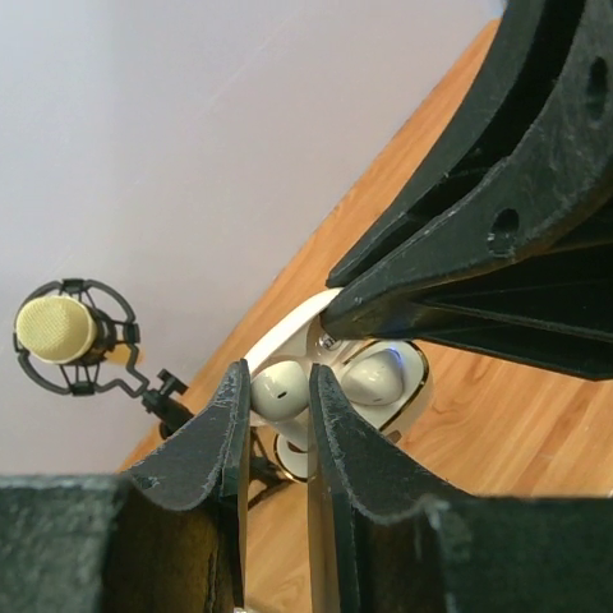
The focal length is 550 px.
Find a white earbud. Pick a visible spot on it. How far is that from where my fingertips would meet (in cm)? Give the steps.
Where the fingertips would meet: pixel (283, 376), depth: about 14.9 cm
White earbud: pixel (374, 376), depth: about 15.6 cm
Ahead = object depth - fingertip depth = 15.6 - 14.9 = 0.7 cm
Right of the fingertips: about 2.6 cm
Down from the fingertips: about 0.1 cm
Total distance = sqrt(ahead^2 + right^2 + down^2) = sqrt(0.7^2 + 2.6^2 + 0.1^2) = 2.7 cm
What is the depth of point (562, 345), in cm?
13.8
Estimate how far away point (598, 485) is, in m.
0.405
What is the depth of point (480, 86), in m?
0.113
